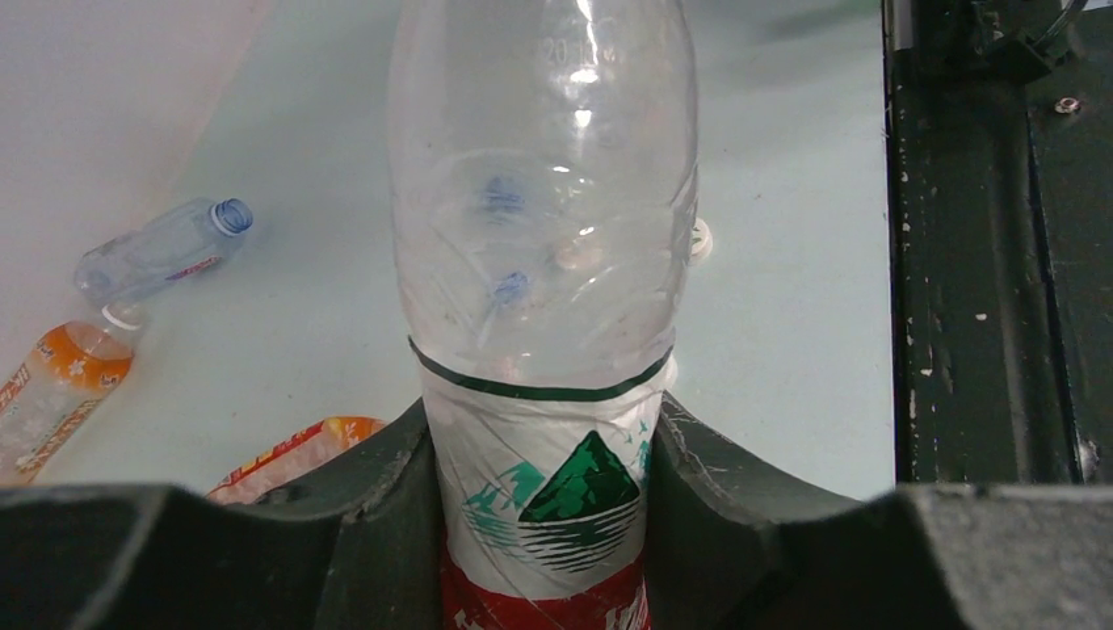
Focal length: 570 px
Locate the bottle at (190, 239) in 3D relative to the camera. Output x, y, z in meters, where the axes are x right, y up, z forward.
Answer: (-0.333, 0.069, 0.503)
